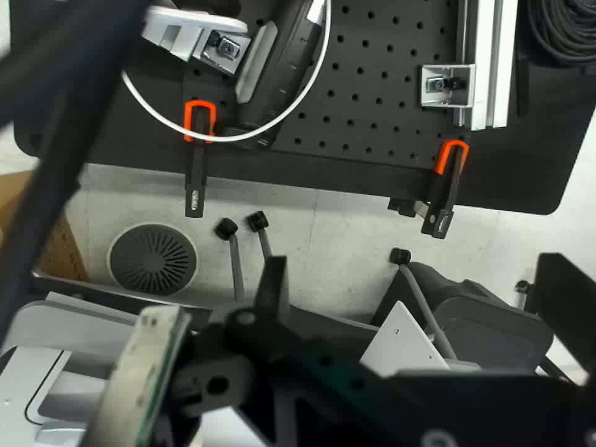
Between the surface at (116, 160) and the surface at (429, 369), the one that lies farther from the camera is the surface at (429, 369).
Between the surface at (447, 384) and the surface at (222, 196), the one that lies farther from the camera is the surface at (222, 196).
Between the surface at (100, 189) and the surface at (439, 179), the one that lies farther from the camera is the surface at (100, 189).
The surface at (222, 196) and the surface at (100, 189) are three hundred four millimetres apart.
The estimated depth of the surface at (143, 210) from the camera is one thousand two hundred forty-eight millimetres.
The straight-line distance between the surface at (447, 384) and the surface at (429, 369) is five hundred seventy-seven millimetres.
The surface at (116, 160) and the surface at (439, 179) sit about three hundred thirty-one millimetres from each other.
